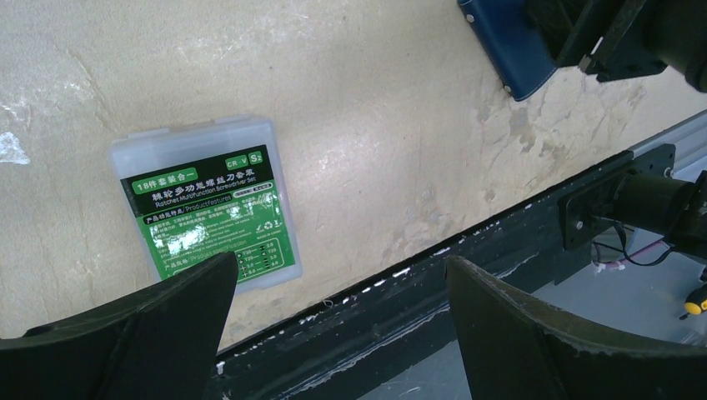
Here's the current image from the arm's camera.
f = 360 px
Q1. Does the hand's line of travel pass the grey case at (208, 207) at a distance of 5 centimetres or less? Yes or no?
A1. No

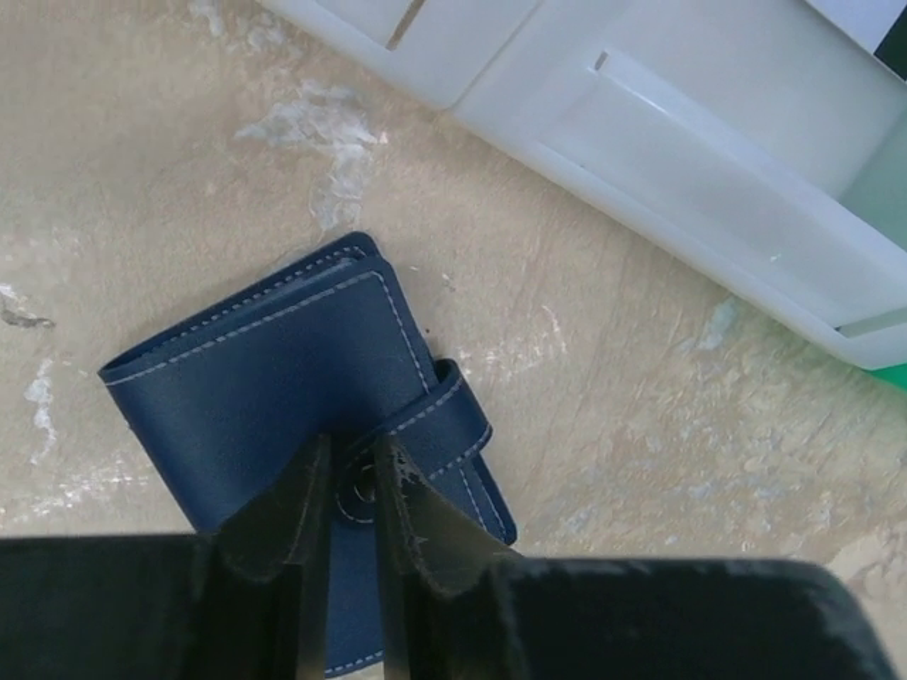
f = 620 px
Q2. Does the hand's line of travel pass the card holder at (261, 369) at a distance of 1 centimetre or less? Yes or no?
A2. No

